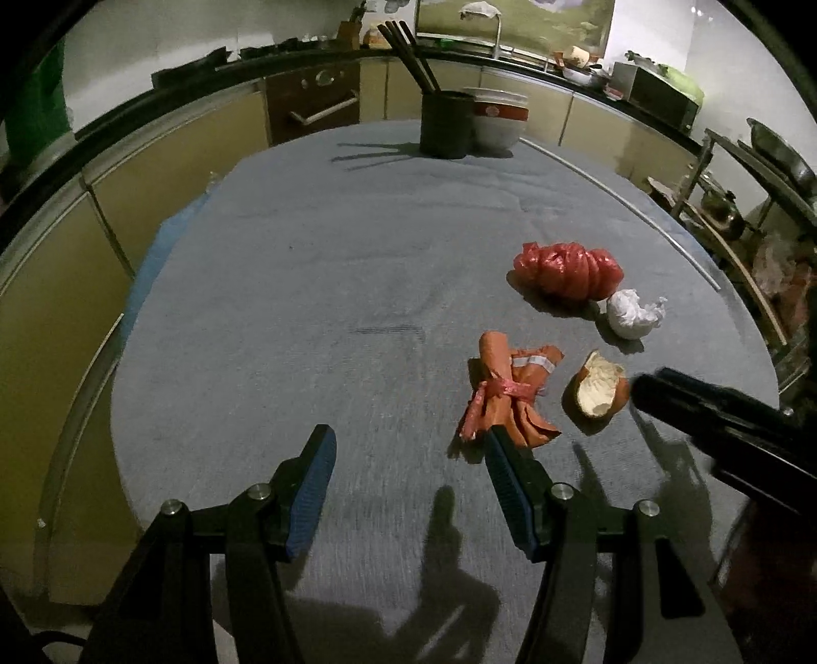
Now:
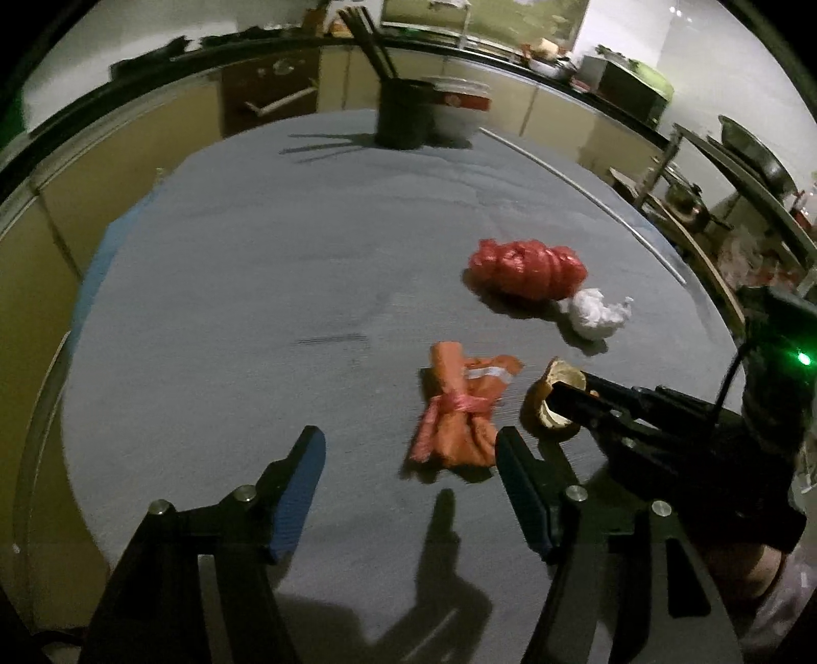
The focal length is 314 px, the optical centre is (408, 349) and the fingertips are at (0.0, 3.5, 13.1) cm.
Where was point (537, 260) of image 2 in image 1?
[577, 261]
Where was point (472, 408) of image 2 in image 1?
[517, 392]
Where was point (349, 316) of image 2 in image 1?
[402, 309]
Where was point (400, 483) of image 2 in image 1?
[447, 462]
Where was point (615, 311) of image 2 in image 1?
[650, 311]
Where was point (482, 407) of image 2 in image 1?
[526, 392]
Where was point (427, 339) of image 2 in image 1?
[476, 331]
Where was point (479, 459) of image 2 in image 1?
[523, 440]
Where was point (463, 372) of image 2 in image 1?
[509, 360]
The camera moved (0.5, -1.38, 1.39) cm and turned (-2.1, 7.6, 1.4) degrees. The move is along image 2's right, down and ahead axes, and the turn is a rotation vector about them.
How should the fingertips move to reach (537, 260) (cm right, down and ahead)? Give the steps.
Match in image 1: (577, 261)
Lens distortion: too large to triangulate
Depth by eye ≈ 20.6 cm
Right of the camera ≈ 9.3 cm
Down from the camera ≈ -6.4 cm
From the fingertips = (right, down, depth) − fingertips = (9.3, -6.4, 20.6) − (0.0, 3.5, 13.1) = (9.3, -9.9, 7.5) cm
Between the fingers? no
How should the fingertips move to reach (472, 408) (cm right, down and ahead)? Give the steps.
Match in image 1: (517, 392)
Lens distortion: small
Without the rotation = (517, 392) rotated by (2.1, -7.6, -1.4) degrees = (473, 377)
Disparity in y = 377 − 408 = -31 px
Pixels from centre = 377 − 349 = 28 px
Depth = (focal length × move down − pixels from centre × move ahead) / disparity = (314 × (-1.38) − 28 × 1.39) / (-31) = (-433.32 − 38.92) / (-31) = -472.24 / (-31) = 15.2 cm
Right of the camera = (x − centre x) × depth / focal length = (472 − 408) × 15.2 / 314 = 3.1 cm
Down from the camera = (y − centre y) × depth / focal length = (408 − 349) × 15.2 / 314 = 2.9 cm
From the fingertips = (right, down, depth) − fingertips = (3.1, 2.9, 15.2) − (0.0, 3.5, 13.1) = (3.1, -0.6, 2.1) cm
Between the fingers? no
